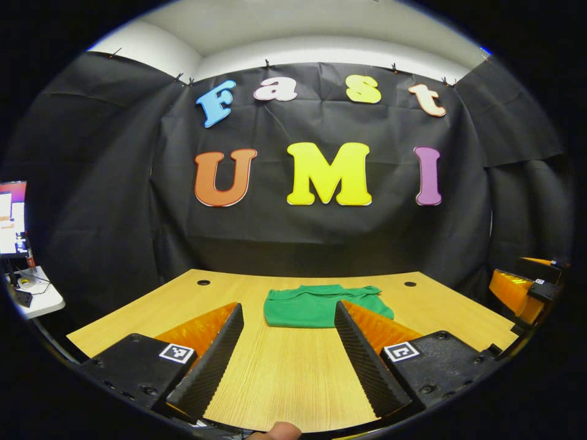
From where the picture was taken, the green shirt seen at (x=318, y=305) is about 52.1 cm away.
